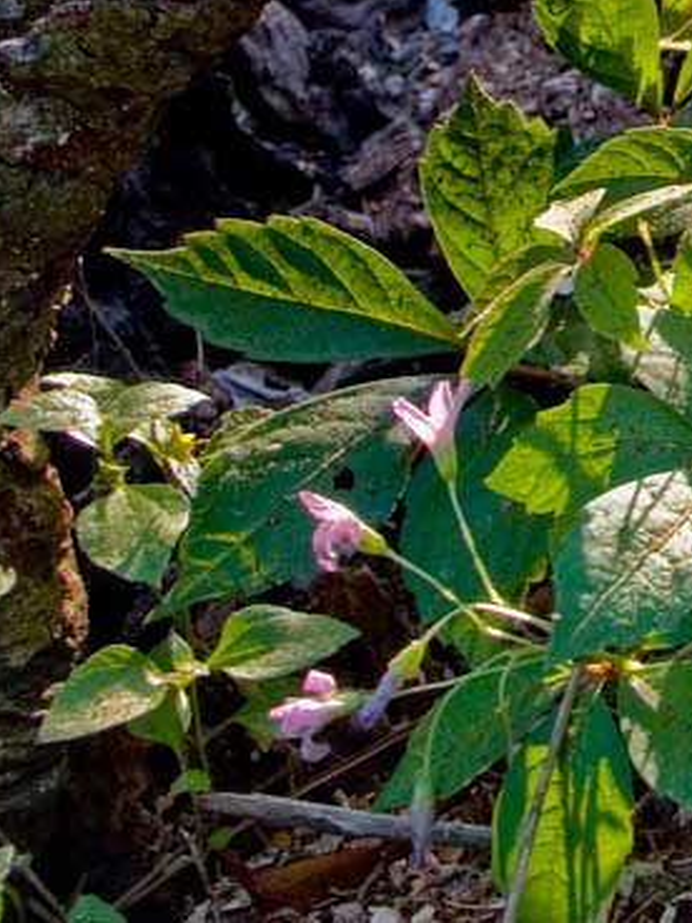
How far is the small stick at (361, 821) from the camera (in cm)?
102.2
